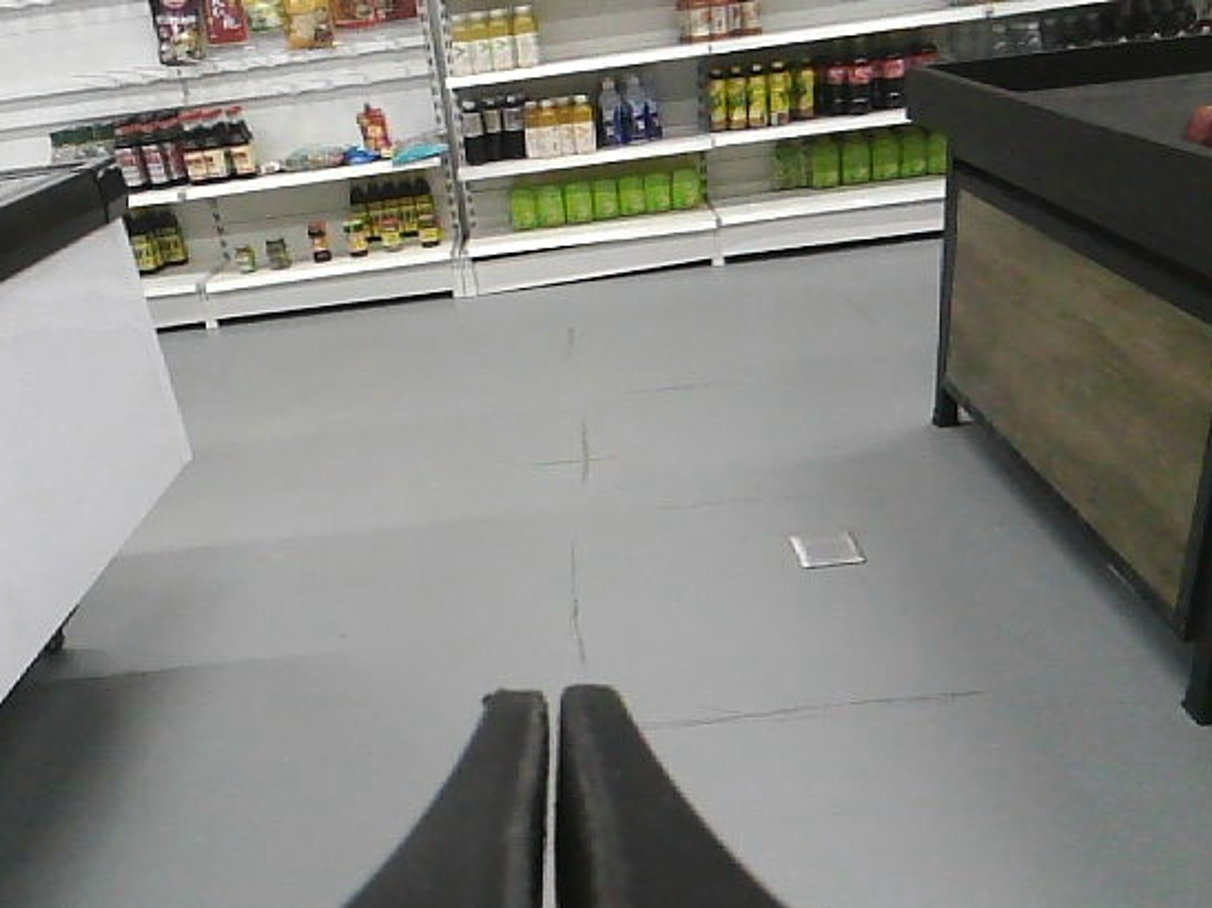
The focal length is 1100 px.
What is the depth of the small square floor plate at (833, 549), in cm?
194.6
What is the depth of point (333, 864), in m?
1.450
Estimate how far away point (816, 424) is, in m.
2.544
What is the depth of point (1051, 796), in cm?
139.6
